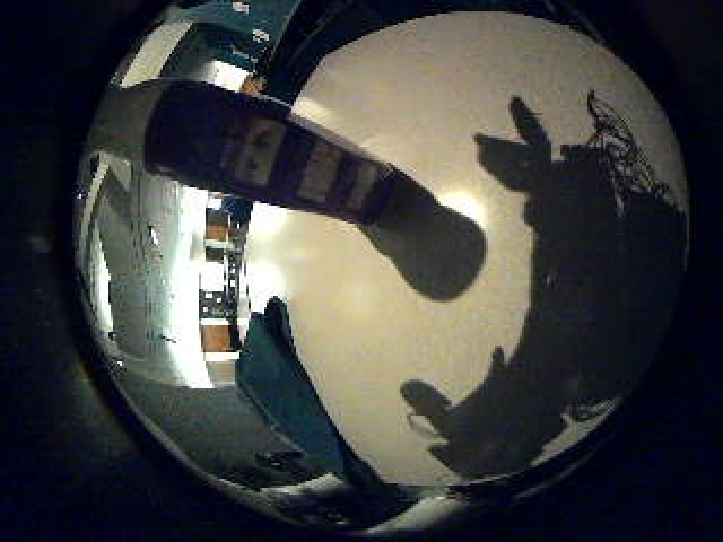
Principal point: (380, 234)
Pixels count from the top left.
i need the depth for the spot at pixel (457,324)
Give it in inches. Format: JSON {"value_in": 3}
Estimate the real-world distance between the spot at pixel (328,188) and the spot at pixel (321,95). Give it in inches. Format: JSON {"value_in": 13}
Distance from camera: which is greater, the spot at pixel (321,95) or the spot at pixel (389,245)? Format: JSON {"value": "spot at pixel (321,95)"}
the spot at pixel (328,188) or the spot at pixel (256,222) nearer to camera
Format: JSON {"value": "spot at pixel (328,188)"}
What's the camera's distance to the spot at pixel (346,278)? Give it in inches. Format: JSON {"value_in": 5}
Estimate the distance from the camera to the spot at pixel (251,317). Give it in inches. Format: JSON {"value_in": 9}
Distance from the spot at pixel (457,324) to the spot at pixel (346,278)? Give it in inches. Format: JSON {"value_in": 4}
